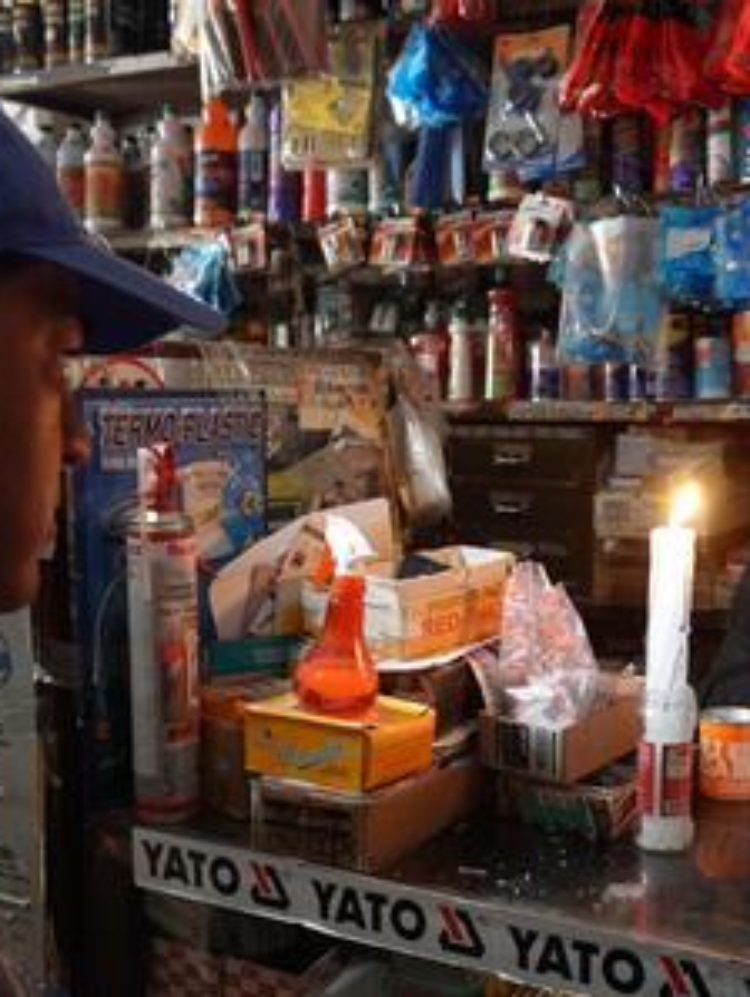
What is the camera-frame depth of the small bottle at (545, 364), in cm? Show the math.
Opposite edges: (544, 328), (544, 400)
Real size across the view ≈ 22.0 cm
Size in pixels = 400 - 328 = 72 px
Focal length ≈ 1260 px
Distance = focal length · real size / size in pixels = 1260 · 22.0 / 72 = 385.0 cm
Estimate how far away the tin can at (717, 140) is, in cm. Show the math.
Opposite edges: (719, 107), (719, 185)
Real size across the view ≈ 21.6 cm
Size in pixels = 185 - 107 = 78 px
Distance = focal length · real size / size in pixels = 1260 · 21.6 / 78 = 348.9 cm
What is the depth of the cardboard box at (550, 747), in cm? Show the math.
Opposite edges: (482, 756), (641, 700)
Real size across the view ≈ 20.6 cm
Size in pixels = √((641 - 482)² + (756 - 700)²) = 169 px
Distance = focal length · real size / size in pixels = 1260 · 20.6 / 169 = 153.6 cm
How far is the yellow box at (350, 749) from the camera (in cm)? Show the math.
Opposite edges: (243, 740), (434, 744)
Real size across the view ≈ 21.6 cm
Size in pixels = √((434 - 243)² + (744 - 740)²) = 191 px
Distance = focal length · real size / size in pixels = 1260 · 21.6 / 191 = 142.5 cm
